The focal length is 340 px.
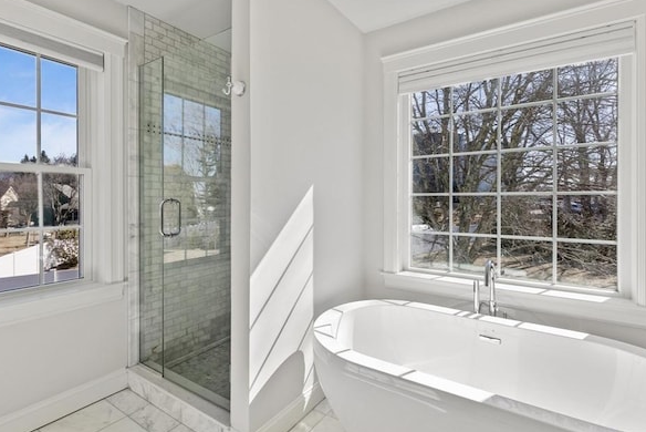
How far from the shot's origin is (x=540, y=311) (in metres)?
2.07

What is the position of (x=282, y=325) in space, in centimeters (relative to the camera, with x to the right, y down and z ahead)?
(-23, 62, 194)

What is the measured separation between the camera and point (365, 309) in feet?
7.17

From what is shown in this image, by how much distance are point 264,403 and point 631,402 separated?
5.59 ft

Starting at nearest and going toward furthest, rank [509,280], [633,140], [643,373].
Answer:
1. [643,373]
2. [633,140]
3. [509,280]

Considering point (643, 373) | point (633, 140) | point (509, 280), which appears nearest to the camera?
point (643, 373)

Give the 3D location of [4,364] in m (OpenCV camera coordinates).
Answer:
(-1.72, 0.80, 1.85)

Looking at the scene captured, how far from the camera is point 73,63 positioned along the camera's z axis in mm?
2166

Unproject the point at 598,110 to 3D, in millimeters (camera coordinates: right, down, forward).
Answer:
(1603, -613, 2004)

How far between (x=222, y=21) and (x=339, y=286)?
81.2 inches

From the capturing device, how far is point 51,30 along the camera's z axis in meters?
2.00

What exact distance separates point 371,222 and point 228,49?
156cm

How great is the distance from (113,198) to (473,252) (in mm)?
2529

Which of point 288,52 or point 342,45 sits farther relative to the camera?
point 342,45

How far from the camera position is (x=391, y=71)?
2.56m

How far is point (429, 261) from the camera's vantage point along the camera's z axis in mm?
2590

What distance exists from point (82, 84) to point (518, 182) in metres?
2.93

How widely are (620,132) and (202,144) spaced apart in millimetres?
2522

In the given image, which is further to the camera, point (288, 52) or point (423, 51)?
point (423, 51)

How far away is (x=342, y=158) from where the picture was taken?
2.45 m

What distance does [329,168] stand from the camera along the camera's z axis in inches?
91.2

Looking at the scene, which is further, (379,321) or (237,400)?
(379,321)

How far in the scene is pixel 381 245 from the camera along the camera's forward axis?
2.66m
